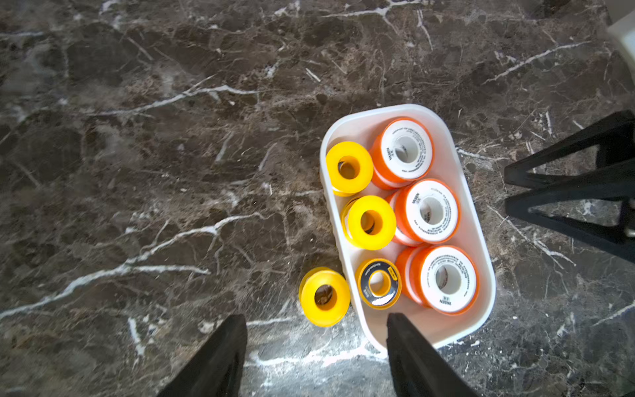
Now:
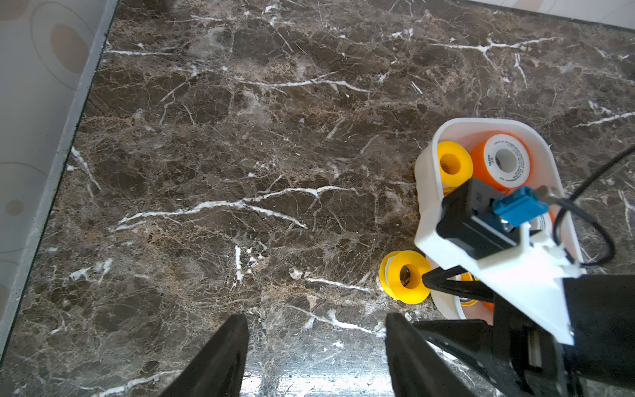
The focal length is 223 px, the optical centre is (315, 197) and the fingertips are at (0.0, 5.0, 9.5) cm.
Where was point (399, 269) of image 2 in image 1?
[314, 293]
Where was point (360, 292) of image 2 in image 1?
[281, 323]
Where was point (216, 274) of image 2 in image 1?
[111, 357]
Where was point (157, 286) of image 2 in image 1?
[39, 394]
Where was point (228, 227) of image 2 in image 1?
[113, 299]
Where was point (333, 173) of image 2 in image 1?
[231, 201]
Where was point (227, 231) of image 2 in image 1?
[113, 305]
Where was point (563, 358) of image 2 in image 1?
out of view
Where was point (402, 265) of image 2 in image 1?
[316, 288]
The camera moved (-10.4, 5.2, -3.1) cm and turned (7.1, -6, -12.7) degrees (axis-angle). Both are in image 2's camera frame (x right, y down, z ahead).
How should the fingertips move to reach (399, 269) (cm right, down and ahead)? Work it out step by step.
Match in image 1: (314, 293)
Lens distortion: small
With the camera's turn undone = (314, 293) rotated by (-7.1, 6, 12.7) degrees = (312, 327)
Parallax in x = 312 - 399 = -87 px
Pixels from centre = 312 - 315 = -3 px
Depth = (focal length * move right - pixels from centre * move ahead) / parallax = (223 * (-10.4) - (-3) * (-3.1)) / (-87) = (-2319.2 - 9.3) / (-87) = -2328.5 / (-87) = 26.8 cm
Right of the camera ~ 10.2 cm
Down from the camera ~ 8.0 cm
Offset = (right, down, depth) - fingertips = (10.2, 8.0, 26.8) - (0.0, 5.0, 9.5) = (10.2, 3.0, 17.3) cm
Between the fingers? no
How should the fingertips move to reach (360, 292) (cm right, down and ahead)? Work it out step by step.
Match in image 1: (281, 323)
Lens distortion: small
With the camera's turn undone = (281, 323) rotated by (-7.1, 6, 12.7) degrees = (271, 350)
Parallax in x = 271 - 360 = -89 px
Pixels from centre = 271 - 315 = -44 px
Depth = (focal length * move right - pixels from centre * move ahead) / parallax = (223 * (-10.4) - (-44) * (-3.1)) / (-89) = (-2319.2 - 136.4) / (-89) = -2455.6 / (-89) = 27.6 cm
Right of the camera ~ 5.6 cm
Down from the camera ~ 11.0 cm
Offset = (right, down, depth) - fingertips = (5.6, 11.0, 27.6) - (0.0, 5.0, 9.5) = (5.6, 6.0, 18.1) cm
Between the fingers? no
